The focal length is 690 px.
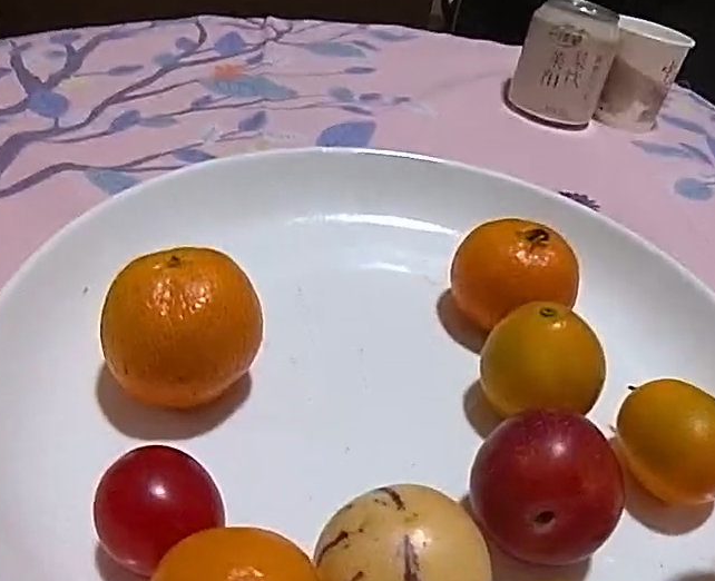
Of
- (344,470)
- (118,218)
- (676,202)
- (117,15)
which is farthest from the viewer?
(117,15)

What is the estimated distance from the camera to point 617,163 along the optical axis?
1.449 ft

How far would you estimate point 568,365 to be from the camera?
186 mm

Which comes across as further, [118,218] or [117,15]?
[117,15]

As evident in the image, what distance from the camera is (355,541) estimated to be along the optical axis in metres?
0.132

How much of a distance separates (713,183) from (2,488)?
1.520 feet

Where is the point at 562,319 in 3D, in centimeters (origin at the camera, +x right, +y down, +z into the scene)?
(5.9, 0.8, 19.2)

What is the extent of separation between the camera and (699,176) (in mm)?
447

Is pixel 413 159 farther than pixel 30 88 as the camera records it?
No

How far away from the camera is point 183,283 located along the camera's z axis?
18.2 centimetres

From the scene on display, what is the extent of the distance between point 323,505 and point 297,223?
0.130 meters

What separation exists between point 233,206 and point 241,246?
0.68 inches

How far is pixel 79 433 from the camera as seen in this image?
184 mm

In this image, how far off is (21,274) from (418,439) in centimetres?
13.5

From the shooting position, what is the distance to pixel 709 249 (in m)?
0.356

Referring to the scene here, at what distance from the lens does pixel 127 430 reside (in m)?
0.188

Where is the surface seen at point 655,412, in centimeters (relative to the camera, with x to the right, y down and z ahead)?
(8.4, 3.3, 17.9)

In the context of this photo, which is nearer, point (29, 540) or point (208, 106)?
point (29, 540)

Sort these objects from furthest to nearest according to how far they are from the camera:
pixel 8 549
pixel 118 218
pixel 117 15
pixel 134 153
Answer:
pixel 117 15
pixel 134 153
pixel 118 218
pixel 8 549

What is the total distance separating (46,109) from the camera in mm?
404

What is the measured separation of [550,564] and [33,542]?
13.2 cm

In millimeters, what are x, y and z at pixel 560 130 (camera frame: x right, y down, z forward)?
(140, -120, 476)

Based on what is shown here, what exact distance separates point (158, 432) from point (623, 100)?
43.8 cm
